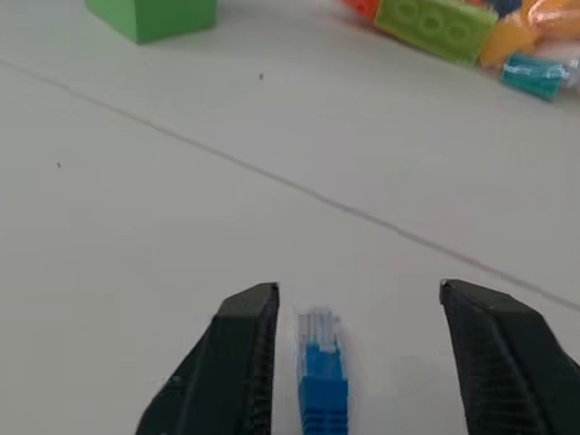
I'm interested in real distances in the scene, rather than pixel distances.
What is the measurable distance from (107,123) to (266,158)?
2.51 inches

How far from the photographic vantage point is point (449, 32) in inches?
12.24

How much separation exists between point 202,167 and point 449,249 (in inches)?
3.71

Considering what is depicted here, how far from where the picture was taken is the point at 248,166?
19.5cm

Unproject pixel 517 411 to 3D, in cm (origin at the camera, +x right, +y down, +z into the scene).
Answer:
(3.0, 2.5, 6.3)

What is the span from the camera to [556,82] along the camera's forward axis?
296 millimetres

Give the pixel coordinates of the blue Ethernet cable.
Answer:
(318,381)

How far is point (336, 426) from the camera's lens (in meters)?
0.106

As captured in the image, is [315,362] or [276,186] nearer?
[315,362]

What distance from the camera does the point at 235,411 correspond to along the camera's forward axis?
6.1cm

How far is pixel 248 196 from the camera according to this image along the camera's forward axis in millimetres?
179

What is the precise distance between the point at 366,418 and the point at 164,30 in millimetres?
228

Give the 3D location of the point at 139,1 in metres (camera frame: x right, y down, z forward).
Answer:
(-0.071, -0.102, 0.249)

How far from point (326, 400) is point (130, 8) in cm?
21.7

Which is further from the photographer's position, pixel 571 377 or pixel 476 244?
pixel 476 244

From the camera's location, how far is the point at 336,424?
0.106 meters

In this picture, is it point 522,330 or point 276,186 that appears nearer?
point 522,330

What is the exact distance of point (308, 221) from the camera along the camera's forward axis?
0.570ft
